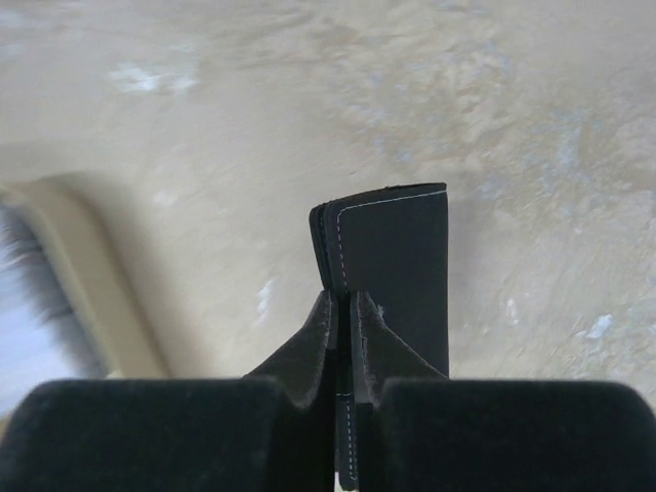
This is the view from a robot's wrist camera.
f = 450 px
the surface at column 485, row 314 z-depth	9.6 inches.
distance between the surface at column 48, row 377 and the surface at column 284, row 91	7.0 inches.
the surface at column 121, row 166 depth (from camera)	9.8 inches.
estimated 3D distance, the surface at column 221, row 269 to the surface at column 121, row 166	3.1 inches.
